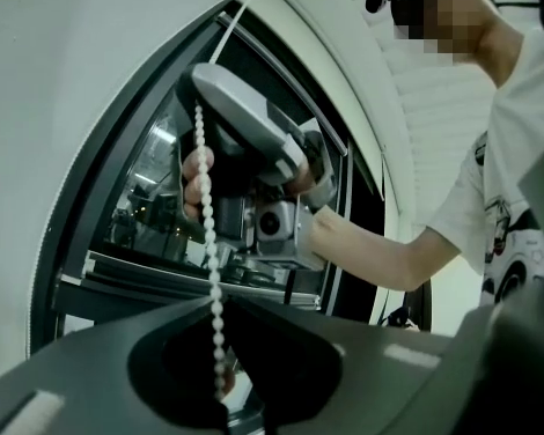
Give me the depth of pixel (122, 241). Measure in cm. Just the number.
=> 22.8
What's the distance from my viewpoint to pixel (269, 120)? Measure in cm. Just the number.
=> 10.3
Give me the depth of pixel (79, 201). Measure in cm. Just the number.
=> 15.9
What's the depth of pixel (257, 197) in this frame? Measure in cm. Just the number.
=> 16.1
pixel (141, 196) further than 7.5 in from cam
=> yes
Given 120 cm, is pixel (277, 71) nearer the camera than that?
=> yes
